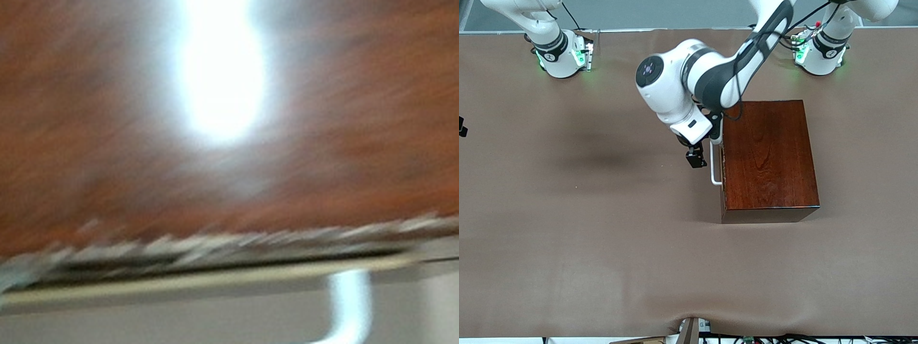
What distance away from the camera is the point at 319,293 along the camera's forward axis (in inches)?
15.31

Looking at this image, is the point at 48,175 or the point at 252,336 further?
the point at 252,336

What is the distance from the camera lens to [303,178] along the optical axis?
0.587 feet

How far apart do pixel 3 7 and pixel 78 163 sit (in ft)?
0.161

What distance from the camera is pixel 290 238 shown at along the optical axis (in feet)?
0.577

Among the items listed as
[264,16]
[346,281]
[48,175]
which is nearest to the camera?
[48,175]

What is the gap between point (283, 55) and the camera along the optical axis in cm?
18.8

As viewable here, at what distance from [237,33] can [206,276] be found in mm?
78

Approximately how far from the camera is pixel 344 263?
221 mm

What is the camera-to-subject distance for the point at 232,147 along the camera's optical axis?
0.587 feet

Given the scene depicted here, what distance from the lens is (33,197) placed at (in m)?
0.168

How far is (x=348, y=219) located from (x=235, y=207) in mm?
30

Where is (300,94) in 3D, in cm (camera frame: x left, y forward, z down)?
(-1.9, 18.6, -2.1)

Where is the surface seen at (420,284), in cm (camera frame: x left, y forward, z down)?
(-11.3, 39.7, 6.8)

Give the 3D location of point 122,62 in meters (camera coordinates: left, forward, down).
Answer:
(0.029, 0.182, -0.029)

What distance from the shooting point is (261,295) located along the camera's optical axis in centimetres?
38.3

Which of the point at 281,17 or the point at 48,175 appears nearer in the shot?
the point at 48,175

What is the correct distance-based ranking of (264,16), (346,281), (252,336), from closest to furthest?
(264,16)
(346,281)
(252,336)

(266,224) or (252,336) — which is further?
(252,336)

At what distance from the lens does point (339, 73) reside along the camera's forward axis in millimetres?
189

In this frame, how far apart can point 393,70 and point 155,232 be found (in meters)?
0.080
